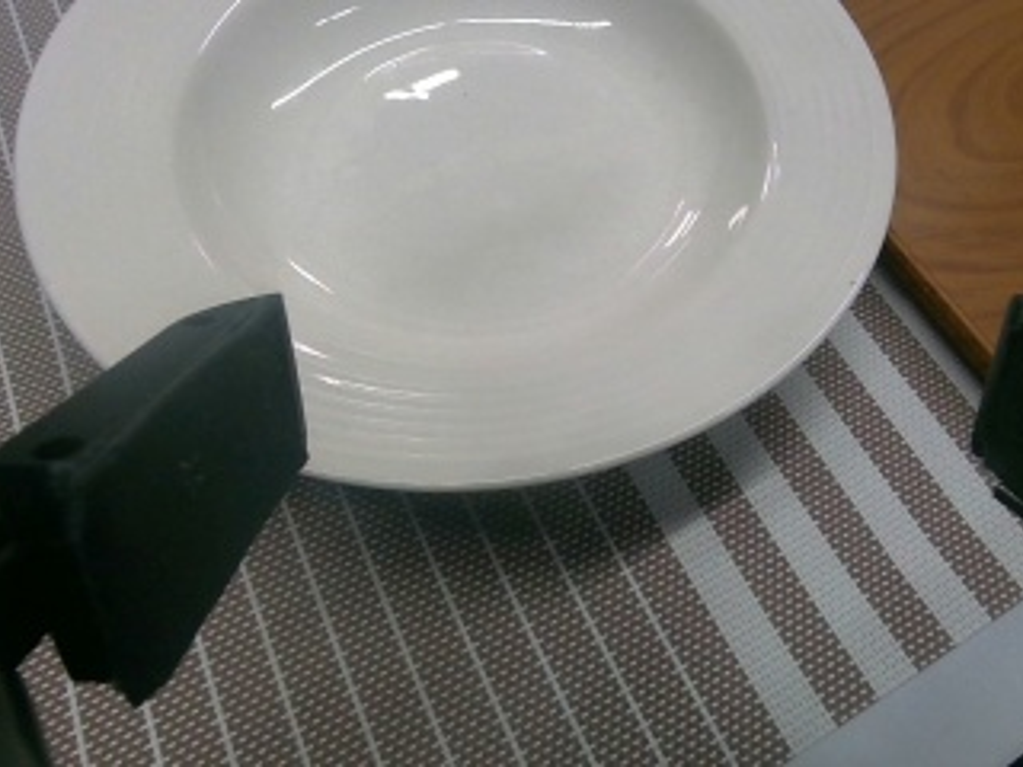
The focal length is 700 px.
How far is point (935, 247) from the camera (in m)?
0.201
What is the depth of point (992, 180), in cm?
21.2
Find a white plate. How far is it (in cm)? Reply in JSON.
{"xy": [461, 225], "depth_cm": 19.0}
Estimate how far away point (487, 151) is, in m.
0.201
